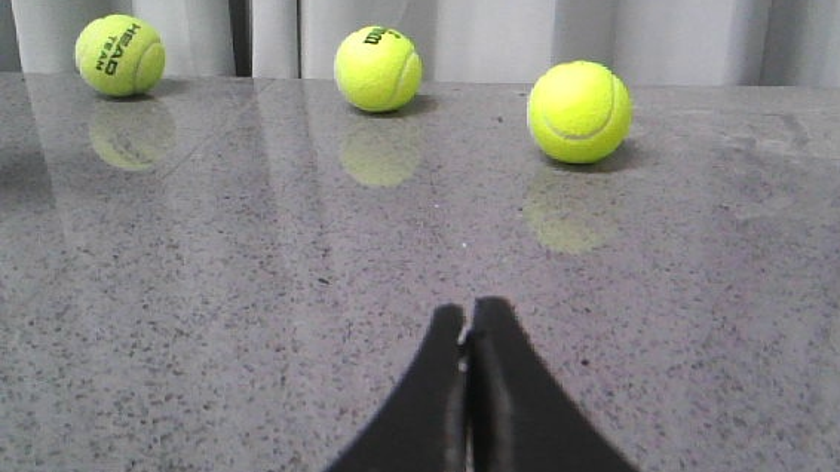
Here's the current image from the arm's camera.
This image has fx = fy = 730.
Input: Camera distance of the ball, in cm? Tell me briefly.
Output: 45.6 centimetres or so.
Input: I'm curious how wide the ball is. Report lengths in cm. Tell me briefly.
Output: About 6.7 centimetres across.
